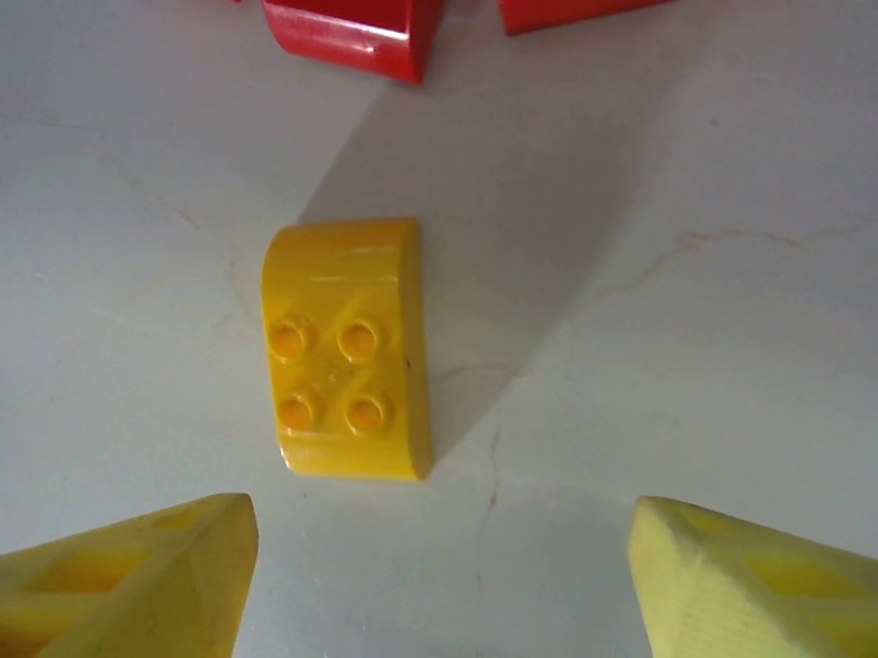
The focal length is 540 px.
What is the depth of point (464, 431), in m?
0.133
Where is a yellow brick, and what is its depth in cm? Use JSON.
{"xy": [343, 307], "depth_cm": 11.2}
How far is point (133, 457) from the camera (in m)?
0.157
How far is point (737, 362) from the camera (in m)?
0.116
